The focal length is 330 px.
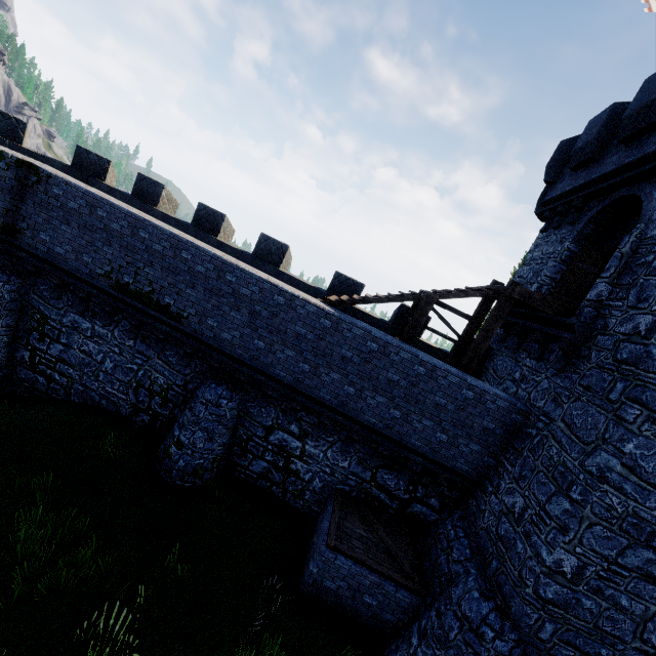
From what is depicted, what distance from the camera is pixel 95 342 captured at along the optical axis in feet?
36.8

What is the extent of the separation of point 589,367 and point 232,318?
948 cm

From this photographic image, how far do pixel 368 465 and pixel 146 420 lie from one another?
777 centimetres

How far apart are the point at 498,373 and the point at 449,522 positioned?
5301 millimetres

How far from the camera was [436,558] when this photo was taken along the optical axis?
9039 millimetres

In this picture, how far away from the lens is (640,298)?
7410 millimetres

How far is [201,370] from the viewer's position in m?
10.9

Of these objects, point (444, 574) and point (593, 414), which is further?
point (444, 574)

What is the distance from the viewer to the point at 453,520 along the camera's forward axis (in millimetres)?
9750

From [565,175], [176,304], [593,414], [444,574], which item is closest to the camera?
[593,414]

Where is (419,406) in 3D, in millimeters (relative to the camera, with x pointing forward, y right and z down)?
(9547, 2670, 2282)

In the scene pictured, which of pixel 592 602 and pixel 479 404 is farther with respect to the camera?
pixel 479 404

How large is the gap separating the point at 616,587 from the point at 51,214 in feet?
56.0

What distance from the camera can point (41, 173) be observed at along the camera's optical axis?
396 inches

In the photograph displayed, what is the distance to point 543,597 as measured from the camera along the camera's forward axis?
664cm

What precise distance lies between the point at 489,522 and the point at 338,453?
177 inches

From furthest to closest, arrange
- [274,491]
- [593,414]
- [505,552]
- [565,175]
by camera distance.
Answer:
[565,175]
[274,491]
[505,552]
[593,414]

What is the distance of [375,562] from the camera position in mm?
8766

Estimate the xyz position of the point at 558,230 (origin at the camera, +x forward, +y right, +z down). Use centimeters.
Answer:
(1278, 897, -381)

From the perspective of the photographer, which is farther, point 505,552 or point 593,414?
point 505,552

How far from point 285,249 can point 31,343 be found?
9733 mm

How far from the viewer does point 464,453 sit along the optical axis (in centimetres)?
957

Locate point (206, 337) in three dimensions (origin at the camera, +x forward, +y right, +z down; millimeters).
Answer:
(10109, -3744, 300)
